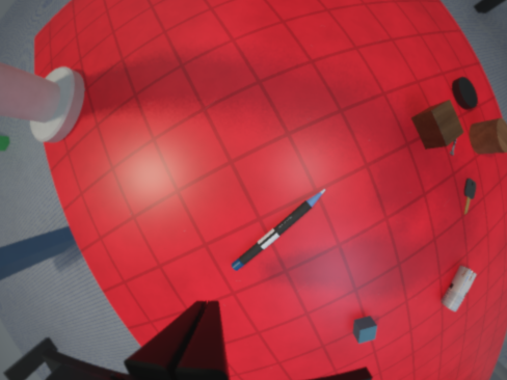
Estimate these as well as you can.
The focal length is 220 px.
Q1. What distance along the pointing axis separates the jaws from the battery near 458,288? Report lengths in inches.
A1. Still 1.9 inches.

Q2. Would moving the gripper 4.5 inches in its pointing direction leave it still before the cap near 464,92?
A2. no

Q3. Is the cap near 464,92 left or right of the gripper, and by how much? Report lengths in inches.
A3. Should be 10.1 inches right.

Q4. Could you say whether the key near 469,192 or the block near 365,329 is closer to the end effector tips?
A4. the block

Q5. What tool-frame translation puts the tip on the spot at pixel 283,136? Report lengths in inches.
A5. Looks like 1.9 inches right, 4.1 inches up and 3.1 inches forward.

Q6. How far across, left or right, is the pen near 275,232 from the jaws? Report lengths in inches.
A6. About 1.7 inches right, I think.

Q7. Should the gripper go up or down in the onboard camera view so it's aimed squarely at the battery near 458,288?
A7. Down from the camera's view.

